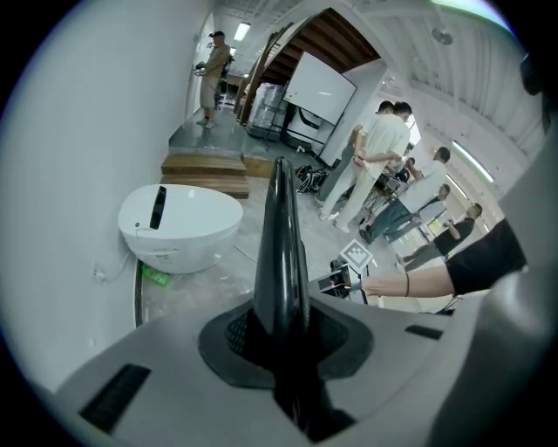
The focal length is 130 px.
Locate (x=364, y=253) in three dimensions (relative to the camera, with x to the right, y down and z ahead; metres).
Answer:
(0.206, 0.070, 0.297)

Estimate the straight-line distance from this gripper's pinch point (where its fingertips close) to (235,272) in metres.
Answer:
0.965

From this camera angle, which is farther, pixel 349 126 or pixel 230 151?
pixel 349 126

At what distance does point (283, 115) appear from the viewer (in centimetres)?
212.9

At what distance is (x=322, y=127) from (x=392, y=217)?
231.1 cm

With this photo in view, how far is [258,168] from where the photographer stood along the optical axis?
5.902 ft

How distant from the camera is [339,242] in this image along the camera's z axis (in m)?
1.656

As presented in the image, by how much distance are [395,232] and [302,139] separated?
271.6cm

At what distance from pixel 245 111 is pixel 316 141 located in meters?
1.829

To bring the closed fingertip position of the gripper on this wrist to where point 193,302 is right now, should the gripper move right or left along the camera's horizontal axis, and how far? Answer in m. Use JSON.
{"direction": "left", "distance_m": 0.598}

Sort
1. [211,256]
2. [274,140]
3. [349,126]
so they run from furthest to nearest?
[274,140]
[349,126]
[211,256]

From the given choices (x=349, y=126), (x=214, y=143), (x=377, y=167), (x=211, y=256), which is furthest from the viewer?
(x=349, y=126)

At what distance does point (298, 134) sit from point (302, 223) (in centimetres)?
196.3

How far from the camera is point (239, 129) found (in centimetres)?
239.3

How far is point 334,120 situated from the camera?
2033mm

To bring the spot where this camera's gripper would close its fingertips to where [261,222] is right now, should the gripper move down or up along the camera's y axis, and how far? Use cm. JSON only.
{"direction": "up", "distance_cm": 9.1}

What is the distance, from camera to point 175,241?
484mm

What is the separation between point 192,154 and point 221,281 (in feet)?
5.214

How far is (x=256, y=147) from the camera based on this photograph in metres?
1.978

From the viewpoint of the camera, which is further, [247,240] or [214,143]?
[214,143]

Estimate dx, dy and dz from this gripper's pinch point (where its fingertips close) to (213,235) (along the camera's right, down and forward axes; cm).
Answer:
(-34.5, -0.7, 49.1)

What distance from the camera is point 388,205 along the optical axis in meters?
1.627

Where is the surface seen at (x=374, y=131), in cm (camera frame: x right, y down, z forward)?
(92.8, -94.9, 98.9)

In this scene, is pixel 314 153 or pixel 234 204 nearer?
pixel 234 204

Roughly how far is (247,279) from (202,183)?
1.099 metres

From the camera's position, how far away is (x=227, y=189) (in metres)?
1.350

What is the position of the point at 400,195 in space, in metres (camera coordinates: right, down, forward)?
(1.639, -0.412, 1.431)
